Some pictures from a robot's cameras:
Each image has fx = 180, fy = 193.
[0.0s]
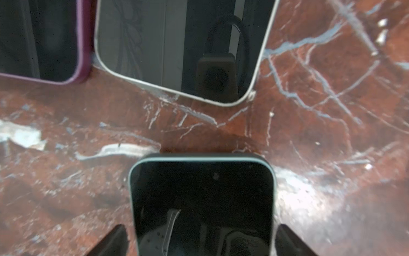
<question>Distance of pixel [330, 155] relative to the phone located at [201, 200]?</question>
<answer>My estimate is 6.8 centimeters.</answer>
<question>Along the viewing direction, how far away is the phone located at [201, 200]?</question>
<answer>9.2 centimeters from the camera.</answer>
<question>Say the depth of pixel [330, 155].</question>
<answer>9.3 centimeters.</answer>
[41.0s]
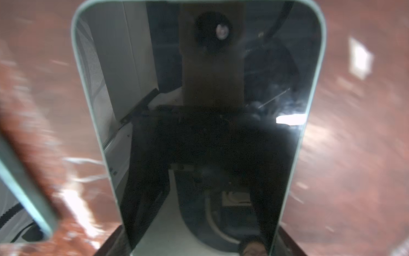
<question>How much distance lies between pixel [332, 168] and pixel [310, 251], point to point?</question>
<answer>My estimate is 5.0 centimeters.</answer>
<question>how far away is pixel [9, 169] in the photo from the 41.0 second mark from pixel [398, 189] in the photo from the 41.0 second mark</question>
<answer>Roughly 17.2 centimeters.</answer>
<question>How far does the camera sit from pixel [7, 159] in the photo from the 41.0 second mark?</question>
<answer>About 8.3 centimeters.</answer>
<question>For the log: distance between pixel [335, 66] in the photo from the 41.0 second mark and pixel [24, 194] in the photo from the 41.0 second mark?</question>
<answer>That's roughly 14.3 centimeters.</answer>
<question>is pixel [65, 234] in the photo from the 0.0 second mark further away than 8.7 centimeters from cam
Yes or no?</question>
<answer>Yes.</answer>
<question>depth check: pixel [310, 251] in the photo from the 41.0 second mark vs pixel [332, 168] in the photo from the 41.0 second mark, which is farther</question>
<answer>The farther one is pixel [310, 251] in the photo from the 41.0 second mark.</answer>
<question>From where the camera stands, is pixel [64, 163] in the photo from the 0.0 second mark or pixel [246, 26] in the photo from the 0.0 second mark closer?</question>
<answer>Pixel [246, 26] in the photo from the 0.0 second mark is closer.</answer>
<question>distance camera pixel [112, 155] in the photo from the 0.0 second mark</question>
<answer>About 9.8 centimeters.</answer>
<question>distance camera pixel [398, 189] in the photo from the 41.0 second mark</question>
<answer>Maybe 7.8 centimeters.</answer>
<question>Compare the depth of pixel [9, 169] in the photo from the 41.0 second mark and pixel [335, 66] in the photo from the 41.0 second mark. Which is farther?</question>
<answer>Pixel [9, 169] in the photo from the 41.0 second mark, it's more distant.</answer>
